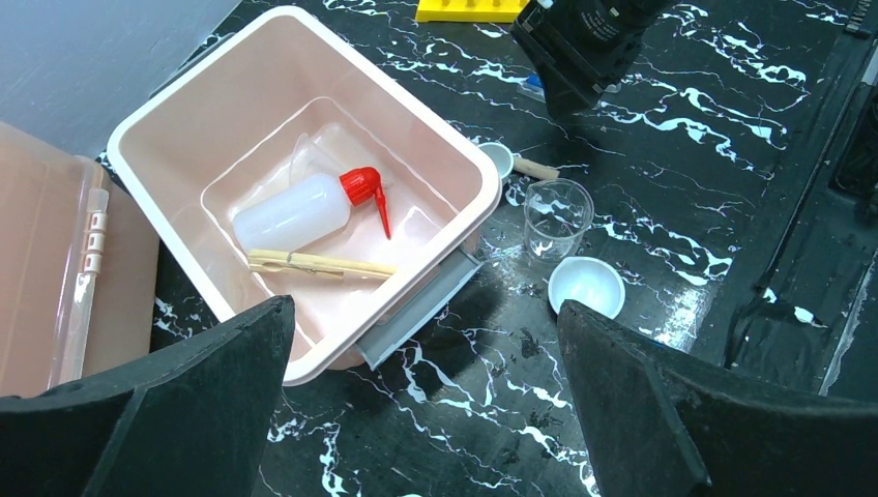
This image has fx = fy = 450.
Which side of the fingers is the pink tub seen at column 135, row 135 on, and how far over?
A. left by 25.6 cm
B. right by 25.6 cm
A.

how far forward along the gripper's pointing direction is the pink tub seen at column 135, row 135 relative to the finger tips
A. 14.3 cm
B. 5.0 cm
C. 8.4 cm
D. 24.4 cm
D.

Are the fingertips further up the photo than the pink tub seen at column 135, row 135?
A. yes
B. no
B.

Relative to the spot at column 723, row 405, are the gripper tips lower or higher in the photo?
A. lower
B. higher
B.

